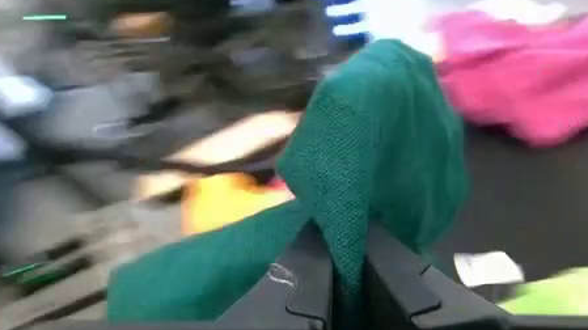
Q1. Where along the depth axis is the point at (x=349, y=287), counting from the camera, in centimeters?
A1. approx. 8.2 cm

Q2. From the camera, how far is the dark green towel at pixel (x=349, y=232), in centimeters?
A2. approx. 8.5 cm

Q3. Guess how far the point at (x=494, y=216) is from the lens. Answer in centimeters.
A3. approx. 50.5 cm

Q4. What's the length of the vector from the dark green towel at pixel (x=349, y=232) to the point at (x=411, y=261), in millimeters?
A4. approx. 14 mm

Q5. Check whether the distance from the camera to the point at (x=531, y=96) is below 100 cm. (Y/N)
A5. Y

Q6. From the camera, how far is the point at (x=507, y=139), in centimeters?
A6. approx. 56.8 cm

